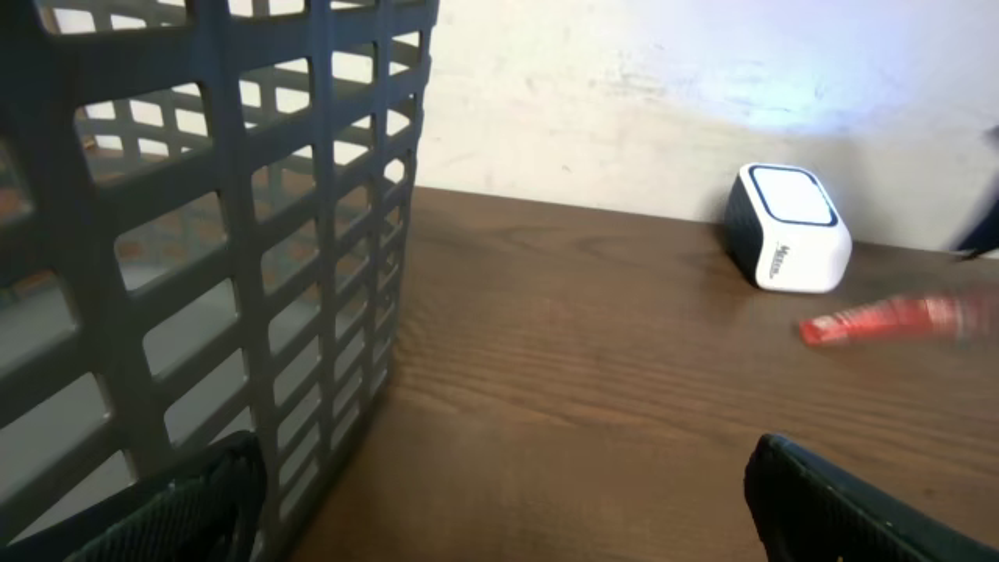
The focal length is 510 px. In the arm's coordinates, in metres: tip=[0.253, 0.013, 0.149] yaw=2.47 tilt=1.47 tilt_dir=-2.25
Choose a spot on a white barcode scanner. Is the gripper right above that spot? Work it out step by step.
White barcode scanner: at (785, 228)
Where the gripper would land: below the picture
Offset right in the picture ≈ 0.267 m
Offset up in the picture ≈ 0.350 m
Picture right, in the arm's axes = (cos(yaw), sin(yaw)) = (cos(2.47), sin(2.47)) = (-0.783, 0.622)
Picture up, in the arm's axes = (-sin(yaw), cos(yaw)) = (-0.622, -0.783)
Move = offset right × picture right + offset up × picture up = 0.267 × (-0.783, 0.622) + 0.350 × (-0.622, -0.783) = (-0.427, -0.108) m
Goal = tip + move = (0.253, 0.013) + (-0.427, -0.108) = (-0.174, -0.095) m
Distance to move = √((-0.427)² + (-0.108)²) = 0.440 m
Lined up (within 0.02 m)? 0.440 ≥ 0.02, so no
